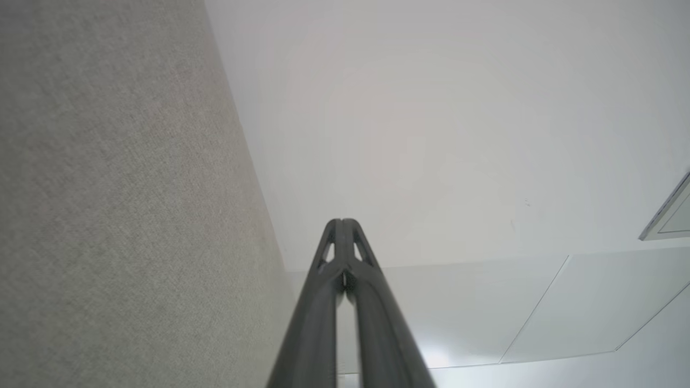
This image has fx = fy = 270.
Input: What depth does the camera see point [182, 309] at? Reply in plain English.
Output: The estimated depth of point [182, 309] from the camera is 20.3 cm.
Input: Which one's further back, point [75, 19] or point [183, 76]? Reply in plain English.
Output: Out of point [75, 19] and point [183, 76], the one further from the camera is point [183, 76].
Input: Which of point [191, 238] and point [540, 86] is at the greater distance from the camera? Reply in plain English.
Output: Of point [191, 238] and point [540, 86], the more distant from the viewpoint is point [540, 86].
